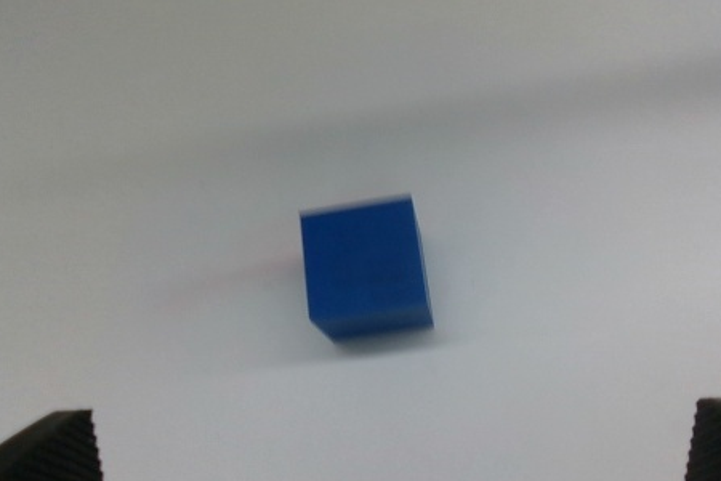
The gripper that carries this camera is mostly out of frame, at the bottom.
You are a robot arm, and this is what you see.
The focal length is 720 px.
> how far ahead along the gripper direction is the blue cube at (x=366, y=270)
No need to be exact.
187 millimetres.
